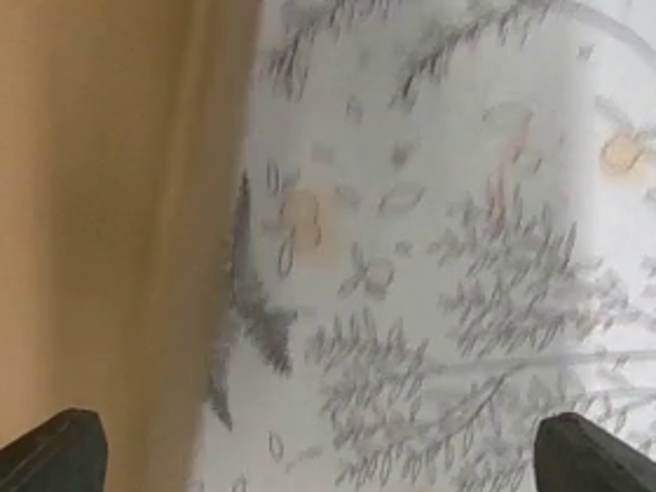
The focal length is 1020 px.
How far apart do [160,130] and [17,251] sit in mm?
46

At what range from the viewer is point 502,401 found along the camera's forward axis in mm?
247

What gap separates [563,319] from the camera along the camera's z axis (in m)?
0.248

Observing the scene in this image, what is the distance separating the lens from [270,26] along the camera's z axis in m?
0.247

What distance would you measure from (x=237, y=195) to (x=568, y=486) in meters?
0.135

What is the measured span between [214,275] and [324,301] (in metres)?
0.027

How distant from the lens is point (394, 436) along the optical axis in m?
0.247

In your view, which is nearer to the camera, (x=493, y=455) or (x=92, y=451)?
(x=92, y=451)

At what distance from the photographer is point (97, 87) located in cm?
24.6

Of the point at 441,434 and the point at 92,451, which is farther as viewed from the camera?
the point at 441,434

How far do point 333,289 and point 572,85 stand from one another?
7.6 cm

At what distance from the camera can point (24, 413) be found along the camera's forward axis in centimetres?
24.6

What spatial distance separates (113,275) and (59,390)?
3.1cm

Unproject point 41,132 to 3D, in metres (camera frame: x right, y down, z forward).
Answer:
(-0.069, -0.027, 0.246)

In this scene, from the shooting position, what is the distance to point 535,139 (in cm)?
24.8

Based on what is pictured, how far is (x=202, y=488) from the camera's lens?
0.809 feet

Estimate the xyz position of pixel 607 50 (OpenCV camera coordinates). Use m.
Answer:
(0.067, -0.047, 0.248)

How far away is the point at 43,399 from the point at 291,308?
0.065m

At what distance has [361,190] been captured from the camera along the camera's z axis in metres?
0.247

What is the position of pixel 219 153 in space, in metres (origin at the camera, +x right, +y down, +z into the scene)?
(-0.026, -0.022, 0.246)
